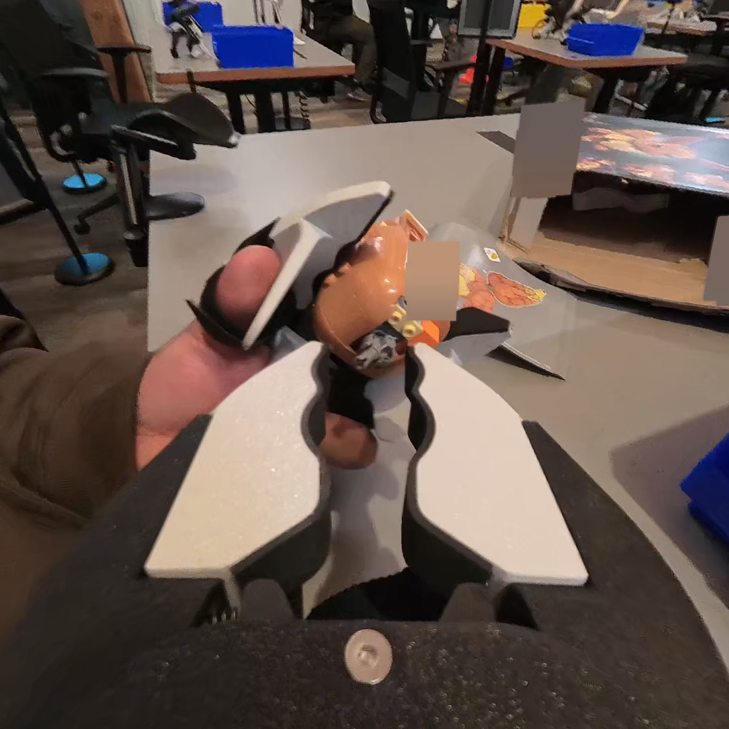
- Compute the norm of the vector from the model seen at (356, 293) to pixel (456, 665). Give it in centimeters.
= 10.9
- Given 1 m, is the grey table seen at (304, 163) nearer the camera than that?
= yes
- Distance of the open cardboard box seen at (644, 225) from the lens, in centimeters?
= 49.4
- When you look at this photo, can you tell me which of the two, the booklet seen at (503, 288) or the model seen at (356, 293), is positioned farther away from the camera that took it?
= booklet
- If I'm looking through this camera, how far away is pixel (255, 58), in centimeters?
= 154.6
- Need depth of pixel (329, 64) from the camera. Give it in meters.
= 1.650
